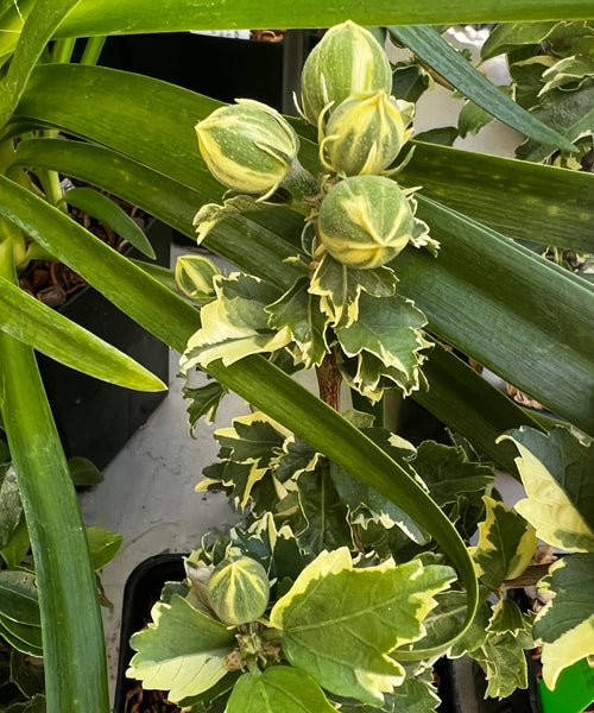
Query: camera to the cream-tipped flower bud at (342,69) distance pls
Roughly is fine. Answer in a sentence.
Result: From the viewpoint of this photo, the cream-tipped flower bud at (342,69) is 25 cm away.
Query: Let me check the distance from the strap-like green leaf at (475,83) to the flower bud at (247,146). Roughly is fine. Answer in a sentence.
Result: Between the strap-like green leaf at (475,83) and the flower bud at (247,146), the distance is 11 cm.
Query: What's the straight distance from the spot at (486,553) over to the cream-tipped flower bud at (342,69)? Roughly is fine. Answer in a sentence.
Result: In the real scene, the spot at (486,553) and the cream-tipped flower bud at (342,69) are separated by 17 cm, point to point.
Query: Tell me whether the spot at (395,612) is closer to the camera than the strap-like green leaf at (475,83). Write 1 for yes and 0 for no.
Result: 1
Query: Depth reading at the green and white leaf at (356,622)? Roughly is fine. Answer in a sentence.
Result: The green and white leaf at (356,622) lies at roughly 27 cm from the camera.
Query: Which is more close to camera, the spot at (558,530) or the flower bud at (247,146)? Answer in a sentence.
Result: Of the spot at (558,530) and the flower bud at (247,146), the shallower in depth is the flower bud at (247,146).
Query: From the camera, how far is the spot at (280,272)? Roughly is fine. Answer in a sentence.
Result: The range from the camera to the spot at (280,272) is 32 cm.
Query: Camera-to-spot at (486,553) range? Roughly is fine. Answer in a sentence.
Result: The spot at (486,553) appears at a camera distance of 34 cm.
